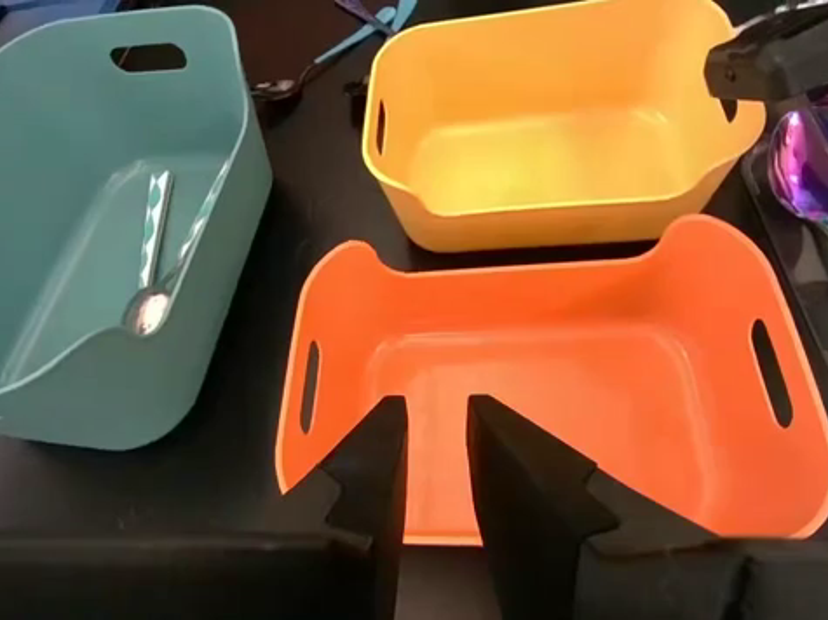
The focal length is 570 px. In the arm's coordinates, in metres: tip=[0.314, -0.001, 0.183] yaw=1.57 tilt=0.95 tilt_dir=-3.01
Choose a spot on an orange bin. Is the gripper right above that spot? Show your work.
Orange bin: pixel (607, 345)
Spot straight below the gripper: (478, 581)
Offset right in the image ≈ 0.080 m
Offset up in the image ≈ 0.113 m
Image right, in the arm's axes = (cos(yaw), sin(yaw)) = (cos(1.57), sin(1.57)) = (0.001, 1.000)
Image up, in the arm's axes = (-sin(yaw), cos(yaw)) = (-1.000, 0.001)
Move = offset right * image right + offset up * image up = 0.080 * (0.001, 1.000) + 0.113 * (-1.000, 0.001) = (-0.113, 0.080) m
New position = tip + move = (0.314, -0.001) + (-0.113, 0.080) = (0.201, 0.079) m
Length of the move = sqrt((-0.113)^2 + 0.080^2) = 0.138 m
Lined up (within 0.02 m)? 0.138 >= 0.02, so no
